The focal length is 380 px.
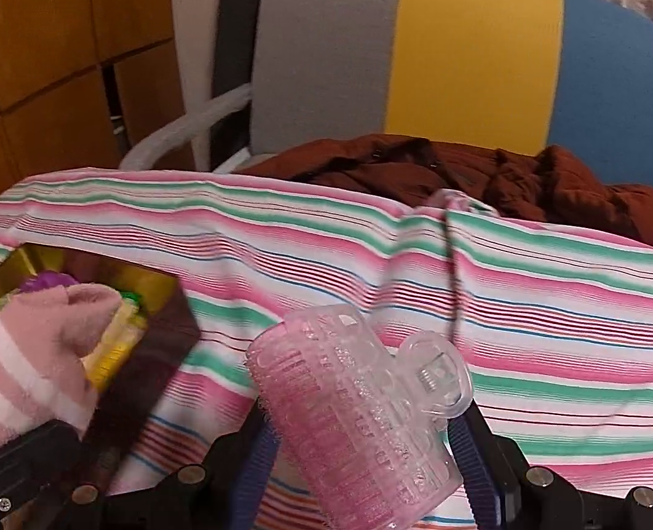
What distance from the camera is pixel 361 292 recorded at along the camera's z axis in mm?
308

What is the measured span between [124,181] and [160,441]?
1.437 feet

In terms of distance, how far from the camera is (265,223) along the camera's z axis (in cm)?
38.0

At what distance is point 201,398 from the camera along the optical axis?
221 millimetres

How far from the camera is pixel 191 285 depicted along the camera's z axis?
0.309 metres

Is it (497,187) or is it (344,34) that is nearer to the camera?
(497,187)

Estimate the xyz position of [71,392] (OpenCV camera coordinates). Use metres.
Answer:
(-0.084, 0.038, 0.097)

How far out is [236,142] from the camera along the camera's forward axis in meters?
1.114

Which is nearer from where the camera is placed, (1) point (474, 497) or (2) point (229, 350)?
(1) point (474, 497)

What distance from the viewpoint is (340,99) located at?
0.863m

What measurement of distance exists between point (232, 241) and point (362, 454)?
287 millimetres

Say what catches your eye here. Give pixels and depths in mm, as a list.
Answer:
- clip (360,425): 88 mm
- striped cloth (581,339): 251 mm

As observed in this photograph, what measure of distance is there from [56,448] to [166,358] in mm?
141

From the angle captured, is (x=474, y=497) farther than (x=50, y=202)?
No

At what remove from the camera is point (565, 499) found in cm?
5.7

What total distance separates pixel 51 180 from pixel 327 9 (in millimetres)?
716

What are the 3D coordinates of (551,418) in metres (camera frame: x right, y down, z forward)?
(0.146, 0.098, 0.200)

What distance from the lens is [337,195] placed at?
1.369 ft
